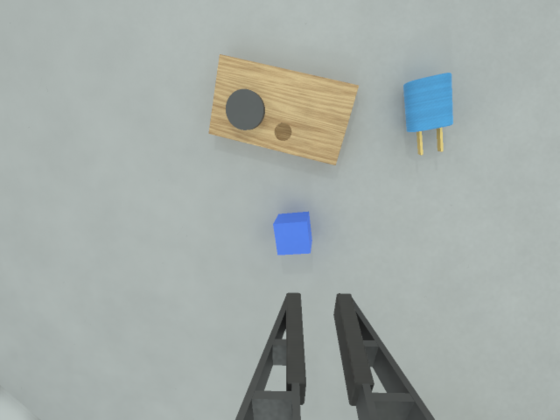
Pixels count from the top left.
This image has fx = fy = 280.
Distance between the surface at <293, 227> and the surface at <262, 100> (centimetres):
9
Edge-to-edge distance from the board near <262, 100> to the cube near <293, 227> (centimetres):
4
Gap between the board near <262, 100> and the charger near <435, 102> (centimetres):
3
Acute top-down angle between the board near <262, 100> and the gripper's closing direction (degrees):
13
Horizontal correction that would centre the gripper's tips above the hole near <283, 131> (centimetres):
8
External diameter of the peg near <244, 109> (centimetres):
3
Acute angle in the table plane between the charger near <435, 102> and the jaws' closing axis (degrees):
79
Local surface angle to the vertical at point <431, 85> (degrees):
90
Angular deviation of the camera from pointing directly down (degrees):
19
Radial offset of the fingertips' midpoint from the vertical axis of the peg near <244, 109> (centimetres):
11
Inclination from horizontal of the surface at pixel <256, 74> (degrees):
0
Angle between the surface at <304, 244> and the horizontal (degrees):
1
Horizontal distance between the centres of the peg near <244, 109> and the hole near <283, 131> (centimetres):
3
